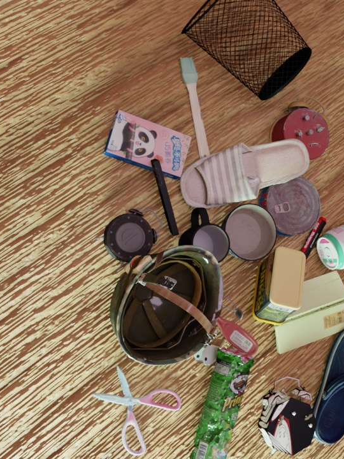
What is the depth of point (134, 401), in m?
1.089
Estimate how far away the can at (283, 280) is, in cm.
116.8
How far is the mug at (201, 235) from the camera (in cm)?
113.8
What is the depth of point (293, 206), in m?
1.223
